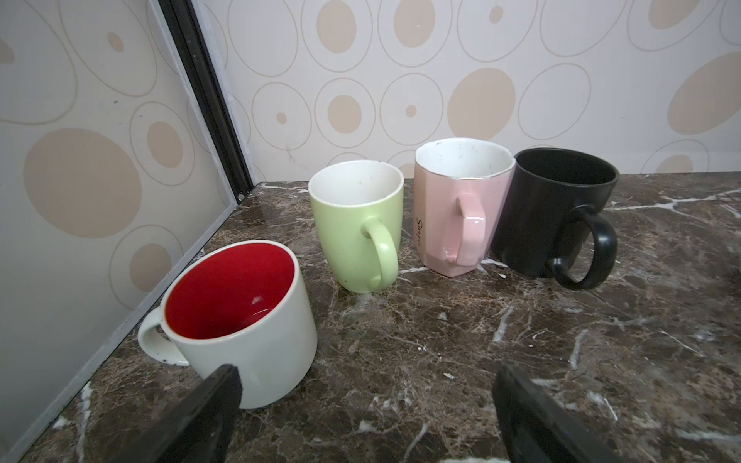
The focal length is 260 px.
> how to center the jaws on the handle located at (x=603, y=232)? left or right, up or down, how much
179 millimetres right, 1 millimetre up
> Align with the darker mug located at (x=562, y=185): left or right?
Right
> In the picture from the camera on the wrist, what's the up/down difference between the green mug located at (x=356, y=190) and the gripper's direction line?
5 millimetres up
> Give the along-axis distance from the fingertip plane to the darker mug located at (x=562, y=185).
139 millimetres
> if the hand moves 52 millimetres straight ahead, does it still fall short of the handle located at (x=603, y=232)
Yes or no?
Yes
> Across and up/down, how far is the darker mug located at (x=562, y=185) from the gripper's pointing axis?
160 millimetres right; 25 millimetres up
